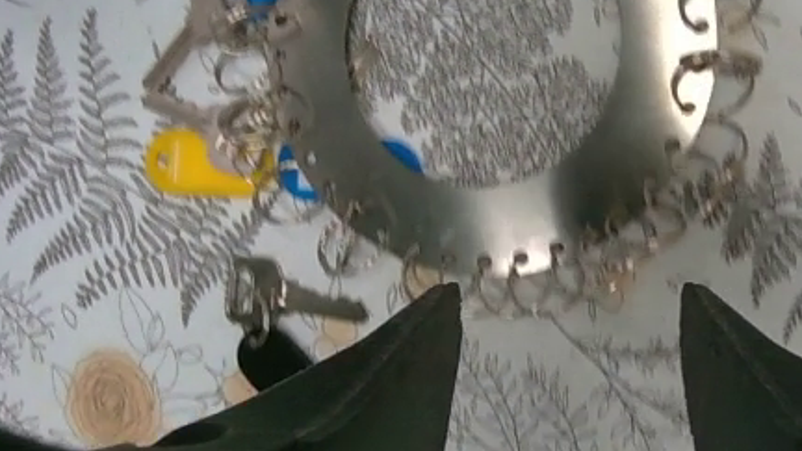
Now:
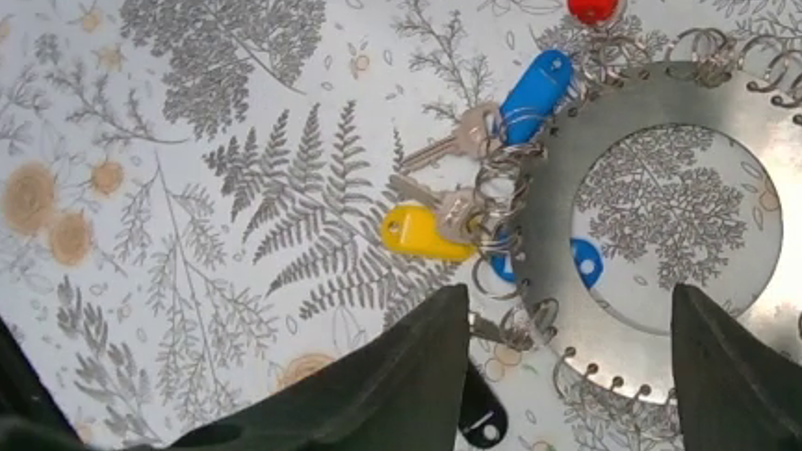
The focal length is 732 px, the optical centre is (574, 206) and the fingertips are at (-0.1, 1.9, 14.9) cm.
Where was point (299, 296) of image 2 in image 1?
[72, 278]
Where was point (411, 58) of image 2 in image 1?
out of view
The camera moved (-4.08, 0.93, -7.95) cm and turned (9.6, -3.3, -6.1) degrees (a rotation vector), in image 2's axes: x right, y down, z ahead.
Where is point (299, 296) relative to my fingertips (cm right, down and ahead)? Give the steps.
In image 1: (72, 278)
Lens distortion: small
With the camera's turn undone = (72, 278) rotated by (-9.6, 3.3, 6.1) degrees = (109, 348)
Shift in x = 109 - 299 = -190 px
Pixels from centre = 109 - 574 = -465 px
Depth = (focal length · move right - pixels from centre · move ahead) / shift = (732 · (-4.08) - (-465) · (-7.95)) / (-190) = (-2986.56 - 3696.75) / (-190) = -6683.31 / (-190) = 35.2 cm
Right of the camera = (x - centre x) · depth / focal length = (299 - 574) · 35.2 / 732 = -13.2 cm
Down from the camera = (y - centre y) · depth / focal length = (296 - 206) · 35.2 / 732 = 4.3 cm
From the fingertips = (right, down, depth) - fingertips = (-13.2, 4.3, 35.2) - (-0.1, 1.9, 14.9) = (-13.1, 2.4, 20.3) cm
Between the fingers? no
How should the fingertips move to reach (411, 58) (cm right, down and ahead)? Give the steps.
In image 1: out of view, so can't triangulate
Depth ≈ 34.5 cm
Right of the camera = (x - centre x) · depth / focal length = (411 - 574) · 34.5 / 732 = -7.7 cm
Down from the camera = (y - centre y) · depth / focal length = (58 - 206) · 34.5 / 732 = -7.0 cm
From the fingertips = (right, down, depth) - fingertips = (-7.7, -7.0, 34.5) - (-0.1, 1.9, 14.9) = (-7.6, -8.9, 19.6) cm
Between the fingers? no
